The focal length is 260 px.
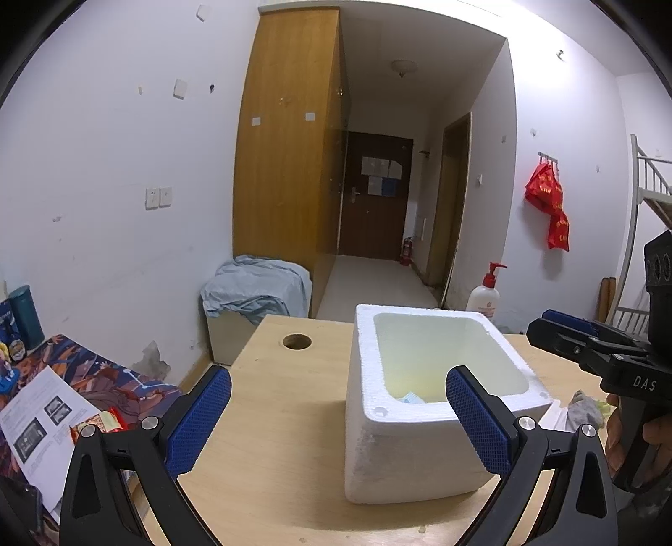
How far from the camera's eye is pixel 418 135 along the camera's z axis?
3.422m

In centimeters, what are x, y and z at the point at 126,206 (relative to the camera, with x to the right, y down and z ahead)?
(-77.7, -31.6, 67.5)

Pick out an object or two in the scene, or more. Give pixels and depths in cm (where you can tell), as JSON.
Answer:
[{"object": "white foam box", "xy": [399, 458], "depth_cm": 16.9}, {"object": "wooden table", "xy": [277, 424], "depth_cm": 31.7}, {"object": "grey cloth", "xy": [586, 410]}]

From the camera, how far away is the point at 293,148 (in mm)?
1439

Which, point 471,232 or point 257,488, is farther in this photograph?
point 471,232

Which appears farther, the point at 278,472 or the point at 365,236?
the point at 365,236

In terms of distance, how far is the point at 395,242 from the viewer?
13.529ft

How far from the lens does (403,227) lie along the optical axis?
158.51 inches

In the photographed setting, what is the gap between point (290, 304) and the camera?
1.432m

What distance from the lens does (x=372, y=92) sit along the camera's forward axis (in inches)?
110.18

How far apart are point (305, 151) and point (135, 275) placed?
47.30 inches

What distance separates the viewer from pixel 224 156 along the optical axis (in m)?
1.325

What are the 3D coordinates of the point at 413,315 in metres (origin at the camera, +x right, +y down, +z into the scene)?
(0.090, 0.027, 0.300)

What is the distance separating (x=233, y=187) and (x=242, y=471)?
171.1 cm

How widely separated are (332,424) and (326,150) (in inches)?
68.26

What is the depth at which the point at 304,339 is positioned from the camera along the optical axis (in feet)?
1.762

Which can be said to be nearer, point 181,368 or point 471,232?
point 181,368

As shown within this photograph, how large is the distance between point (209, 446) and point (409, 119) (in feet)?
14.637
